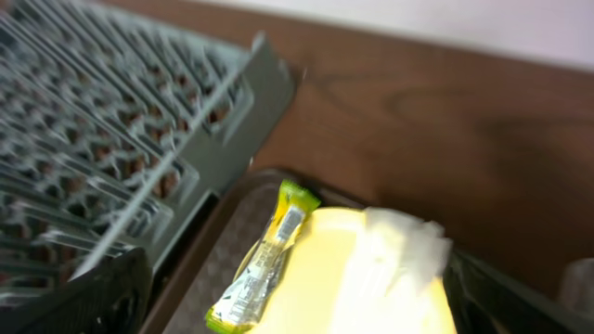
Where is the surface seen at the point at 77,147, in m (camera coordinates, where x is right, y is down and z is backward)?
(-0.274, -0.022, -0.378)

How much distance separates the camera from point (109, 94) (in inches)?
16.06

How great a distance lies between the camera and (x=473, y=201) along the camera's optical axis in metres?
0.286

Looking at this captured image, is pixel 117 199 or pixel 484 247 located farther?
pixel 117 199

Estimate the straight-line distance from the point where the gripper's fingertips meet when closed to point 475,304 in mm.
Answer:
51

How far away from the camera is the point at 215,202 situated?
0.320 metres

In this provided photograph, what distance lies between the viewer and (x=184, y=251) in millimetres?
303

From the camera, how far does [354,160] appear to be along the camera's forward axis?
32.6 centimetres

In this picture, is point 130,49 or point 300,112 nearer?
point 300,112

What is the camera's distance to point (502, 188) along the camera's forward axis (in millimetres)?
286

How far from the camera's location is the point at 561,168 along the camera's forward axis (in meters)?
0.284

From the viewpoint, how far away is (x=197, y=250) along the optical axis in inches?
11.80

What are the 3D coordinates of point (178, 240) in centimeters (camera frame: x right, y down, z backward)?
(-11.2, 7.3, -29.0)

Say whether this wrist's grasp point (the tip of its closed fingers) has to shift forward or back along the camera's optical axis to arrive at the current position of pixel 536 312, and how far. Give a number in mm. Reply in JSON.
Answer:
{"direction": "back", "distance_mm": 35}

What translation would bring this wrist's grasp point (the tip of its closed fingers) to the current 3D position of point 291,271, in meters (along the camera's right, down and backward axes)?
(-0.002, 0.064, -0.187)

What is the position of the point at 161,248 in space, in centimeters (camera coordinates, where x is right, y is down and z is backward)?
(-12.1, 7.6, -27.5)

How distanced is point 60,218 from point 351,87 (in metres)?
0.373

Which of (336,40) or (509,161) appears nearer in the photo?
(509,161)

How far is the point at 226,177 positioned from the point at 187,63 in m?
0.175

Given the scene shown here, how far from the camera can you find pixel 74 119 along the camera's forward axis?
0.405 m

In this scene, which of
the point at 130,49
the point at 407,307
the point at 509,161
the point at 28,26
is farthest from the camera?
the point at 28,26

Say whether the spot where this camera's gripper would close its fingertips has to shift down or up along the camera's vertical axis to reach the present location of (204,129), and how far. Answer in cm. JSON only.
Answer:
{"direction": "up", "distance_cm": 6.7}

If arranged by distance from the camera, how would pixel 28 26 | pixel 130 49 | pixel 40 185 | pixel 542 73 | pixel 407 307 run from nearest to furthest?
pixel 407 307
pixel 542 73
pixel 40 185
pixel 130 49
pixel 28 26

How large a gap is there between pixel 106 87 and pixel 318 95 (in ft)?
0.959

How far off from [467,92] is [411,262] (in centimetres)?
21.4

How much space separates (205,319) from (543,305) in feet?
0.917

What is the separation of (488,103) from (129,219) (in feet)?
1.209
